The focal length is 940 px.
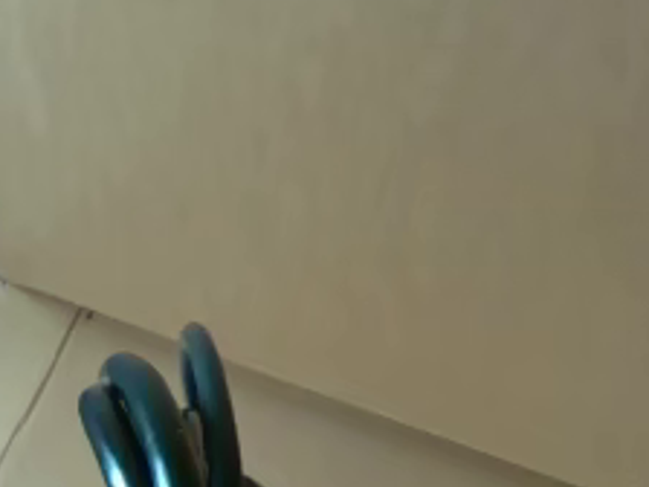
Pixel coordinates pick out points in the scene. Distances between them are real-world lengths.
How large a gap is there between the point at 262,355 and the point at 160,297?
129mm

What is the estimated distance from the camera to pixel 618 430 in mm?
897

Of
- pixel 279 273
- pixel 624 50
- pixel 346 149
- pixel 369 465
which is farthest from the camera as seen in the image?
pixel 369 465

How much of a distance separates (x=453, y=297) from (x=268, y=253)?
17.2 cm

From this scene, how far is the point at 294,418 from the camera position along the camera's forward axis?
108.6 cm

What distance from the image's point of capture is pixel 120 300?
103.1cm

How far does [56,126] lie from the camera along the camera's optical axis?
816 millimetres

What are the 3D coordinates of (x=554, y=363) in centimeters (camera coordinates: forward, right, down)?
(84.5, 19.9, 10.7)

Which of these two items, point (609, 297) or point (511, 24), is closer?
point (511, 24)

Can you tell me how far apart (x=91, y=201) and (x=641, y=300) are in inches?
19.55

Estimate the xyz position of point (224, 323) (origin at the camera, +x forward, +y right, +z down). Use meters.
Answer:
(0.993, -0.108, 0.085)

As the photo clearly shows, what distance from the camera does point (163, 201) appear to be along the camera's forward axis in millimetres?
851

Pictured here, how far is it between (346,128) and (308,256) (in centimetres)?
17.4

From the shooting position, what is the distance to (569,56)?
585mm

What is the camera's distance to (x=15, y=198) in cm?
93.4

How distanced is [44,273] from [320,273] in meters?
0.36

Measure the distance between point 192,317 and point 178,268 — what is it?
0.286 ft

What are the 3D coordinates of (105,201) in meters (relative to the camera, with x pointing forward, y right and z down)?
(0.883, -0.210, -0.039)

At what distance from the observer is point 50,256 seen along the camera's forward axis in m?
1.01

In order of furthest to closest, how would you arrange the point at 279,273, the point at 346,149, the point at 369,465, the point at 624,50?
the point at 369,465 > the point at 279,273 > the point at 346,149 > the point at 624,50

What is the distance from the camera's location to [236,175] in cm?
78.4

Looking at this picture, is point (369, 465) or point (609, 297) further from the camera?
point (369, 465)
